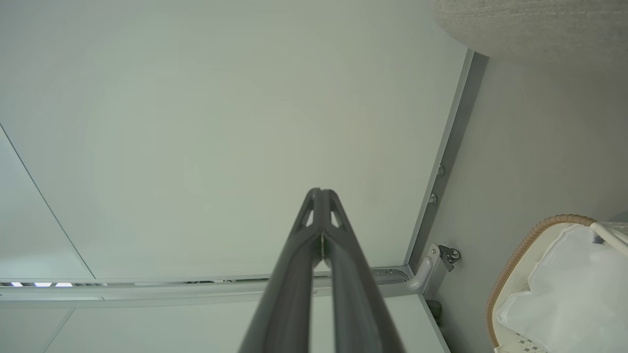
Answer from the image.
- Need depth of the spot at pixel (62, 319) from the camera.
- About 704 mm.
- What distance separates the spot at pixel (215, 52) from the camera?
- About 536 mm.
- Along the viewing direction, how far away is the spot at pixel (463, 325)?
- About 701 mm.
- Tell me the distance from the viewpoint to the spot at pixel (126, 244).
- About 783 mm.
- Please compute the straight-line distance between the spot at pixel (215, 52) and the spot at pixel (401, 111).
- About 479 mm.
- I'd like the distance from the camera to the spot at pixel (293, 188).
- About 726 mm.
